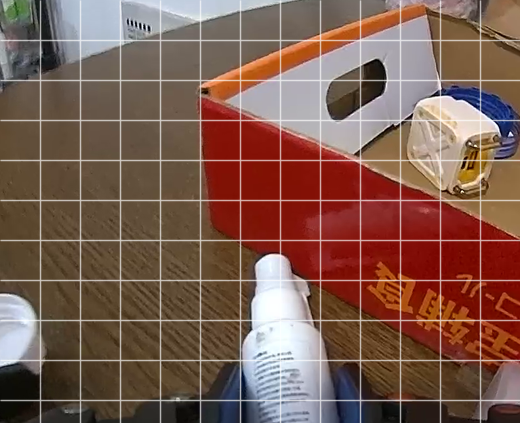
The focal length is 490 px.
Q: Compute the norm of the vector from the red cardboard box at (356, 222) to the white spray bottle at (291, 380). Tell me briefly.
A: The distance is about 6.3 cm.
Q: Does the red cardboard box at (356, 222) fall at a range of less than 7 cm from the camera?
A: no
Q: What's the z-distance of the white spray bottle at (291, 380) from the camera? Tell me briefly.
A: 12.4 cm from the camera.
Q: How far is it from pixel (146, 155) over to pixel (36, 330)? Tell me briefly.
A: Roughly 15.5 cm in a straight line.
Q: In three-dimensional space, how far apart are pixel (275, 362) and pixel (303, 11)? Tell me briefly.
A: They're about 49.1 cm apart.
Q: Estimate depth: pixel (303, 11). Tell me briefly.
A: Depth: 53.4 cm.
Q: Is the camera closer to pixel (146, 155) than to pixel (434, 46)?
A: yes
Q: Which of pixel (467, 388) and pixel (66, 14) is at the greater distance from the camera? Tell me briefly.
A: Pixel (66, 14) is the more distant one.
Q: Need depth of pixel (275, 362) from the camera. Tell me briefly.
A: About 13.0 cm from the camera.
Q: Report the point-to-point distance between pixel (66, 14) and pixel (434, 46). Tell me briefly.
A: It's about 154.1 cm.
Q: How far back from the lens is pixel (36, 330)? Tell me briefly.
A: Close to 14.9 cm.
